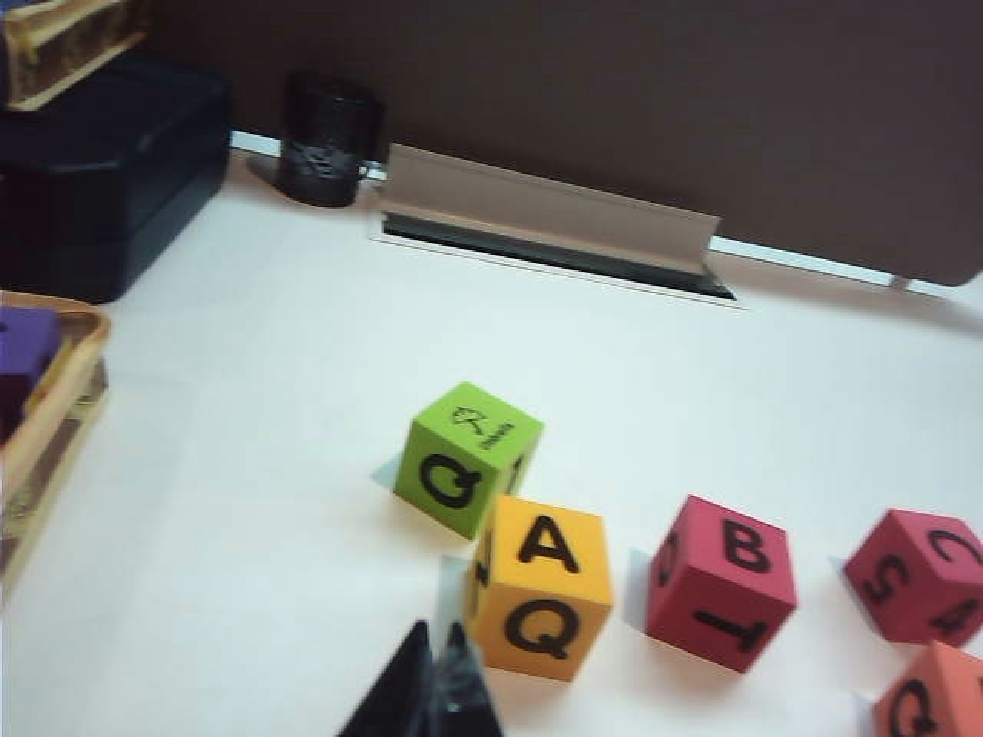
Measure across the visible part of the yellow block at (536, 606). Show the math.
Physical size ≈ 7.1 cm
Endpoints: (521, 673), (559, 507)
Size in pixels = √((559 − 521)² + (673 − 507)²) = 170 px
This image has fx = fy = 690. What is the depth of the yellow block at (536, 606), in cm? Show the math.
Distance = focal length × physical size / size in pixels = 690 × 7.1 / 170 = 28.8 cm
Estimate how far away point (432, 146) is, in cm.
71.6
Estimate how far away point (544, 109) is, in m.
0.711
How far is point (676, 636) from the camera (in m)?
0.328
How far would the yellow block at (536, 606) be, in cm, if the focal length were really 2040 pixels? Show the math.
Distance = focal length × physical size / size in pixels = 2040 × 7.1 / 170 = 85.2 cm
